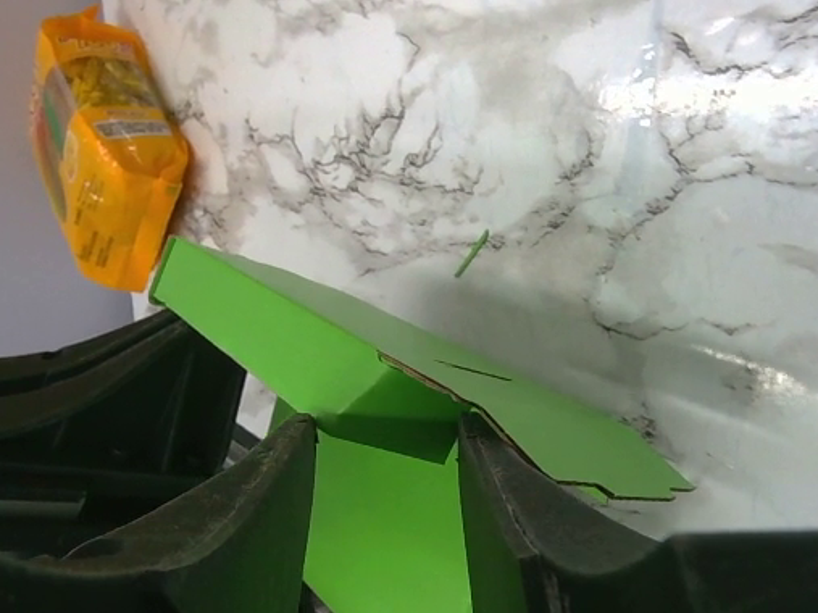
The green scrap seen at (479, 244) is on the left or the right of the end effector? right
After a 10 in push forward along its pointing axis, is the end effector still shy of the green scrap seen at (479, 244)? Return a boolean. false
